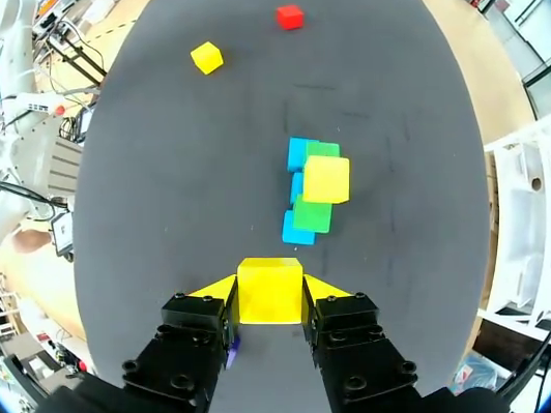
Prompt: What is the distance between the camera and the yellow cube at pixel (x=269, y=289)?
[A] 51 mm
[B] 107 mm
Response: [B] 107 mm

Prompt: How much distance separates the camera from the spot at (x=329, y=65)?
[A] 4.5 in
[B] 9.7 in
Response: [B] 9.7 in

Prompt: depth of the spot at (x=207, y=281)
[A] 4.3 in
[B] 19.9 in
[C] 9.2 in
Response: [C] 9.2 in

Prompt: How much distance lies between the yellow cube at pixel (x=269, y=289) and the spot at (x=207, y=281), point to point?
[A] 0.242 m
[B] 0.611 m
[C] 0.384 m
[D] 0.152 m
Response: [D] 0.152 m

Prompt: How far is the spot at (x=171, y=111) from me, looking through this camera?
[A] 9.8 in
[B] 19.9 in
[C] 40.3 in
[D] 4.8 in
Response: [A] 9.8 in

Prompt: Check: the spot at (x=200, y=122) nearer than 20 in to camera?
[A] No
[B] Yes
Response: [B] Yes

